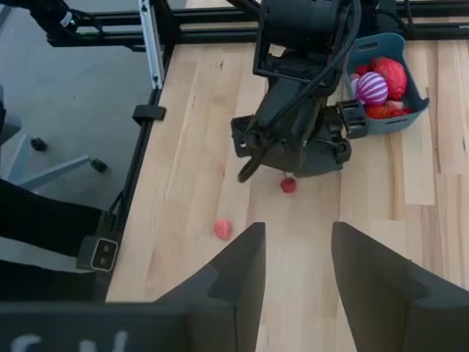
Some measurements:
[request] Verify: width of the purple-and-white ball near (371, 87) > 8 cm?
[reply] No.
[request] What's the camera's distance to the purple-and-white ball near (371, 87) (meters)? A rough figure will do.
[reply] About 0.48 m.
